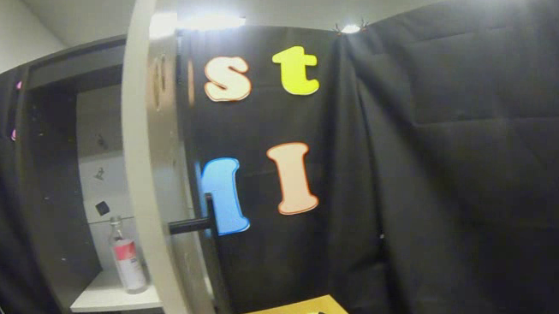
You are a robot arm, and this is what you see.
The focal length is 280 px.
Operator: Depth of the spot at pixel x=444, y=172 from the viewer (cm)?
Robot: Approx. 77.6 centimetres
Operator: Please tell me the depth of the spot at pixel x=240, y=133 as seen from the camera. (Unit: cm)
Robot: Approx. 103.6 centimetres
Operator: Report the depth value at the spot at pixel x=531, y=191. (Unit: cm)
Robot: Approx. 52.8 centimetres
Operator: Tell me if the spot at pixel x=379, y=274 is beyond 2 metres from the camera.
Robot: Nope
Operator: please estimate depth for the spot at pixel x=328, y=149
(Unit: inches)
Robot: Approx. 44.6 inches
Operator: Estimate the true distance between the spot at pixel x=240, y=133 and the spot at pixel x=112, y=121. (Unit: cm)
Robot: Approx. 50.6 centimetres
